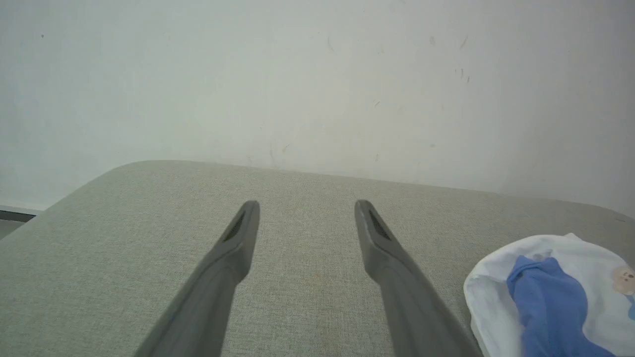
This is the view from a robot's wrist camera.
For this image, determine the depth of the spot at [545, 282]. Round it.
around 19 cm
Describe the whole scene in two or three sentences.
Two grey gripper fingers reach over a wide, plain grey-beige surface with nothing between them. White and blue fabric lies at the lower right, partly cut off by the edge of the photo. Behind the surface is a pale wall with a few dark marks and scuffs.
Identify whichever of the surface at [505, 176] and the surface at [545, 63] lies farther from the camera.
the surface at [505, 176]
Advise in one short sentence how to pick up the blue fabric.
Pinch a raised fold of the blue fabric gently and lift it slowly.
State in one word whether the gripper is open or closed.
Open
